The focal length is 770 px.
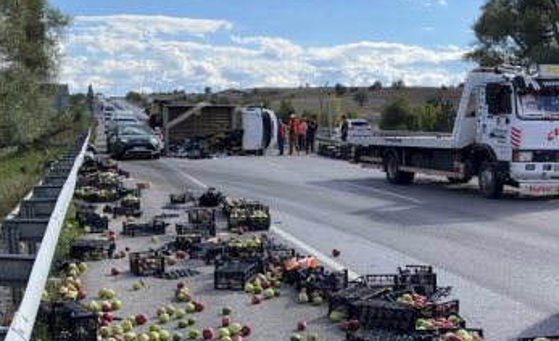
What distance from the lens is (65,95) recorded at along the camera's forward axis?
1997 inches

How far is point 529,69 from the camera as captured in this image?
56.0ft

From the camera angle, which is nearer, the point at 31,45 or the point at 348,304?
the point at 348,304

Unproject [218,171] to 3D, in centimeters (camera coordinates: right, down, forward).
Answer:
(-217, 2, 2735)

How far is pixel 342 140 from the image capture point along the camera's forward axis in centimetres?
3587

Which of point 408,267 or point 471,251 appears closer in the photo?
point 408,267

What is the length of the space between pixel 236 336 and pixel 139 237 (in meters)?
6.07

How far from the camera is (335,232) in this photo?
42.5 ft

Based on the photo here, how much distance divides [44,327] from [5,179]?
1756cm

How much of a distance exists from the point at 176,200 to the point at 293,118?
74.0 feet

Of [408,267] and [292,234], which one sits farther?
[292,234]

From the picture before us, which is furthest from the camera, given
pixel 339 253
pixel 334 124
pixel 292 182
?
pixel 334 124

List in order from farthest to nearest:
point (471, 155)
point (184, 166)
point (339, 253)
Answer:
point (184, 166)
point (471, 155)
point (339, 253)

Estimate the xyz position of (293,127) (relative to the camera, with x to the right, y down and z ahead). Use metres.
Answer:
(0.73, -2.15, 38.73)

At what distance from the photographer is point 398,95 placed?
56.9 m

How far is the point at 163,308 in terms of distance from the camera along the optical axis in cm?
784

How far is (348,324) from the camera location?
7.00m

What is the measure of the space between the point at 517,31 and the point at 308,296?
42.7m

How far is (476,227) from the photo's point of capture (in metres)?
13.3

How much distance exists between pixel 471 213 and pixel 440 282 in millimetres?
6502

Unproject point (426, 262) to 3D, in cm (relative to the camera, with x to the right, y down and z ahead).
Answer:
(193, 122, 1021)

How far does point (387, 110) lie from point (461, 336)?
4779 centimetres

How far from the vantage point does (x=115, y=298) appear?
8.40 m
